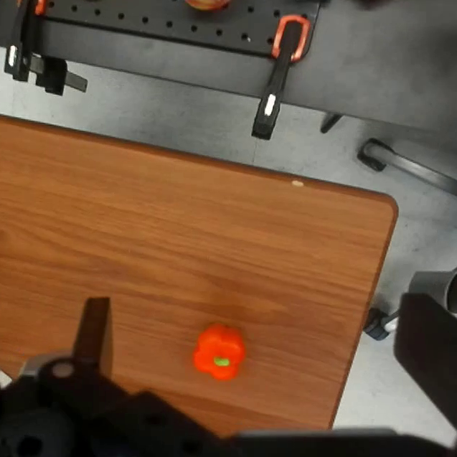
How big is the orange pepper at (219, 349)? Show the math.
Physical size ≈ 4.9 cm
Opposite edges: (211, 374), (228, 327)
Size in the image = √((228 - 211)² + (374 - 327)²) = 50 px
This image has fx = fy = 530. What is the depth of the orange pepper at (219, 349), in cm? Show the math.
Distance = focal length × physical size / size in the image = 530 × 4.9 / 50 = 51.9 cm
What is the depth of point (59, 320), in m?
0.581
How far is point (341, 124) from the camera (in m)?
1.161
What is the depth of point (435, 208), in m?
1.164
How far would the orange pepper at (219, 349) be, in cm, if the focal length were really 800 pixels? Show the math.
Distance = focal length × physical size / size in the image = 800 × 4.9 / 50 = 78.4 cm
